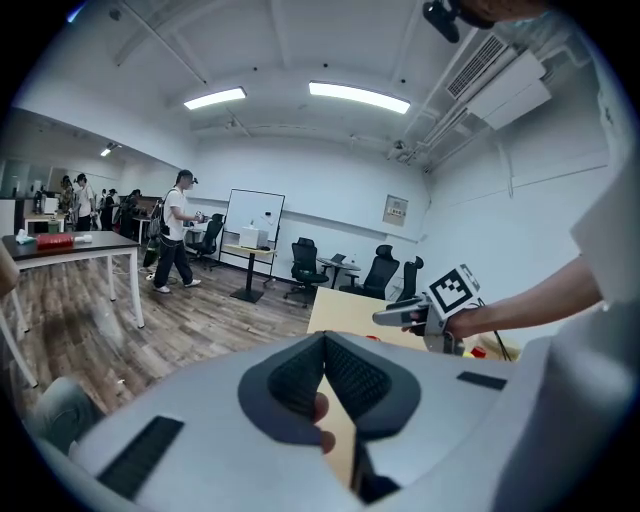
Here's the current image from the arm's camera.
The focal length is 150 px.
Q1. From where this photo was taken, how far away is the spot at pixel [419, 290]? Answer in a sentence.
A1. From where the picture was taken, the spot at pixel [419, 290] is about 244.2cm away.

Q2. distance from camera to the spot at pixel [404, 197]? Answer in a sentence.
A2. The spot at pixel [404, 197] has a depth from the camera of 264.6cm.

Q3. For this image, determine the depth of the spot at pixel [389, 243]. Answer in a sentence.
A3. The spot at pixel [389, 243] lies at roughly 280.7cm from the camera.

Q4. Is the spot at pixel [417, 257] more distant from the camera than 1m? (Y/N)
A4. Y

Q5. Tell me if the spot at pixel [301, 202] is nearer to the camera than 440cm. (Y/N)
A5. Y

